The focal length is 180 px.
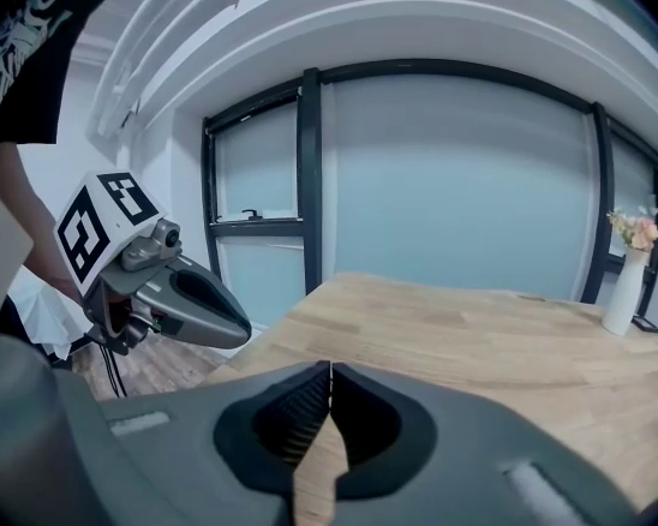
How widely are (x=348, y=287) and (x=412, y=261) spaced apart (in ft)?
1.80

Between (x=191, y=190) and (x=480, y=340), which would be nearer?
(x=480, y=340)

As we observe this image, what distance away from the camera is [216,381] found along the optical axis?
199 millimetres

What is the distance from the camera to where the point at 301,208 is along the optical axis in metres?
0.98

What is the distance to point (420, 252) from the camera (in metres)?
0.90

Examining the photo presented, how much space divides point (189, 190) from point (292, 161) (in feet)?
2.75

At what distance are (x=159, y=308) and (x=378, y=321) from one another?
1.165ft

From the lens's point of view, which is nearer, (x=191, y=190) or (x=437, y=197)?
(x=437, y=197)

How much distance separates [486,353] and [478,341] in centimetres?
3.5

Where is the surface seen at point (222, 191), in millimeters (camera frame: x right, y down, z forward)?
(-839, -577, 1279)

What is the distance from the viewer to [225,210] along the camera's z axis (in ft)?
4.32

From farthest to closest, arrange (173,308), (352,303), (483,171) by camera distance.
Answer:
(483,171)
(352,303)
(173,308)

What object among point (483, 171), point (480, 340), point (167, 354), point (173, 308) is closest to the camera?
point (173, 308)

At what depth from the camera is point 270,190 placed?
1128 mm

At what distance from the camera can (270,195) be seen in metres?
1.14

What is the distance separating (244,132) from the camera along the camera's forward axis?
107.6cm

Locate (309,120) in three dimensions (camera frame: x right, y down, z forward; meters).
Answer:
(-0.102, -0.753, 0.828)

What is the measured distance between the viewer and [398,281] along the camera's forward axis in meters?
0.59

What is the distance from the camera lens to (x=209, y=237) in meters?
1.32

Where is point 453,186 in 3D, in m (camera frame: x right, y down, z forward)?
(0.608, -0.381, 0.764)

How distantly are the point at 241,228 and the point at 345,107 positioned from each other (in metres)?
1.01

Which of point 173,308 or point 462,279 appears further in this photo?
point 462,279

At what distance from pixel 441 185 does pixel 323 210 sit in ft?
2.09
